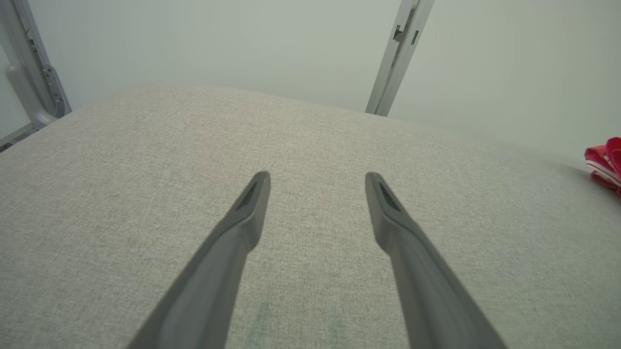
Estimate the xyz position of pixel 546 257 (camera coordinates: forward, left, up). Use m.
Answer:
(0.223, -0.234, -0.093)

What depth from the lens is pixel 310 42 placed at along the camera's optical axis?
63.6 cm

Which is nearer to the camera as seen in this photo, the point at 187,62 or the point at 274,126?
the point at 274,126

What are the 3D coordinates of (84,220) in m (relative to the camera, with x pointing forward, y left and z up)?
(0.174, 0.177, -0.044)

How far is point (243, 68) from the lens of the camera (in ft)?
2.21

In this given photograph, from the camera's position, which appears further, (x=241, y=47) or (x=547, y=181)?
(x=241, y=47)

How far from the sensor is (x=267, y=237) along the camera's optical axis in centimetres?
19.2

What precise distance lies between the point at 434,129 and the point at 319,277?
1.256ft

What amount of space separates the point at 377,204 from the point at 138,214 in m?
0.19

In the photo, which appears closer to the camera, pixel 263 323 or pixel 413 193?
pixel 263 323

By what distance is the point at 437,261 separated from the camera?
6.4cm

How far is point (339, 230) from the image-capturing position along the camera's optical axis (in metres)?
0.21

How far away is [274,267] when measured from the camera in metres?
0.17

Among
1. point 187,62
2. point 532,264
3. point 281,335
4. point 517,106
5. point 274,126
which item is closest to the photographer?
point 281,335

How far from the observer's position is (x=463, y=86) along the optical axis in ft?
2.30

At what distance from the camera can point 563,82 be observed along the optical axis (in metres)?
0.69

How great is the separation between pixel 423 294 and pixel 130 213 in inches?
8.56

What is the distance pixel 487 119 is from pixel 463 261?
2.459ft

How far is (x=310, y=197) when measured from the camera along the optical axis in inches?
9.14

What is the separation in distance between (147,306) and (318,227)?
13.2cm

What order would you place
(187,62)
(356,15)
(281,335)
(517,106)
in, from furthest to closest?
(517,106) → (187,62) → (356,15) → (281,335)

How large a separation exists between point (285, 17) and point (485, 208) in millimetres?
608

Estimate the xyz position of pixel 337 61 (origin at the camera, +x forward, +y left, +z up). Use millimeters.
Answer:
(663, -74, 292)
